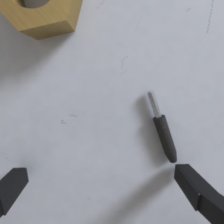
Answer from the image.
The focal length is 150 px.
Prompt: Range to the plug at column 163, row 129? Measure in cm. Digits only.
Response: 9.6

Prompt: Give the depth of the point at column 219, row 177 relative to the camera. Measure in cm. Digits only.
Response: 11.6

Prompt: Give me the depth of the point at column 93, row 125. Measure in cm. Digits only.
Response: 10.1

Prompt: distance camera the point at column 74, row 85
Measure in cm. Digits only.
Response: 9.3

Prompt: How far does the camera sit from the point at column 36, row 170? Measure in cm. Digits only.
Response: 10.7

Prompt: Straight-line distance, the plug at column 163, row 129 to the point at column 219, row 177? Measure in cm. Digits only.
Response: 6.4

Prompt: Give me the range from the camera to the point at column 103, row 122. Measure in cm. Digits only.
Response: 10.0

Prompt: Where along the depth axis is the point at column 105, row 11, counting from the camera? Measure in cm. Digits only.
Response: 8.4

